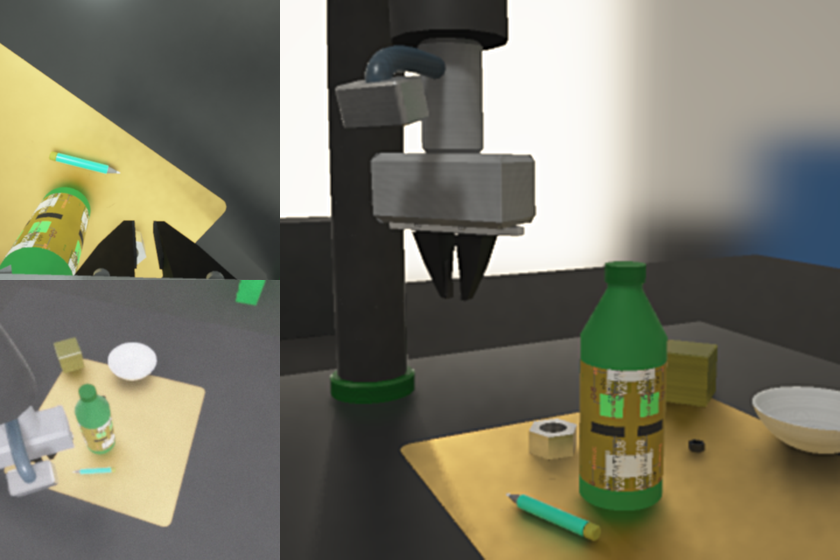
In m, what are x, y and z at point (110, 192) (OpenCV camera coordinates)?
(-0.037, 0.066, 0.294)

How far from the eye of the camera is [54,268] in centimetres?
17.8

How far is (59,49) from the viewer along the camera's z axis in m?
0.245

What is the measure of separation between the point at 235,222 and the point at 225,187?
51 mm

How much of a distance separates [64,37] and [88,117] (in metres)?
0.090

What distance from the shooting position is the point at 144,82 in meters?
0.261

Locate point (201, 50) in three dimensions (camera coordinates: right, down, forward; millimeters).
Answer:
(65, -95, 256)

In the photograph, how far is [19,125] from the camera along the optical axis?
26.4cm

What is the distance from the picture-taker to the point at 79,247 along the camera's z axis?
22.7 centimetres

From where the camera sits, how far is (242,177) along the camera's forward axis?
0.984 ft

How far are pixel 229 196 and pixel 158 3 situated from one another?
0.236 meters

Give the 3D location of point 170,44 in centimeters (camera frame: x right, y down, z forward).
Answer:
(3.1, -10.1, 25.2)

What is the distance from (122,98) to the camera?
0.866 ft

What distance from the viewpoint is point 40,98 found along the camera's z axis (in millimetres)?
257

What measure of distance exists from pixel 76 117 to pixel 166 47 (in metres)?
0.125

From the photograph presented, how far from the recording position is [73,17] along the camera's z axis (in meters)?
0.238
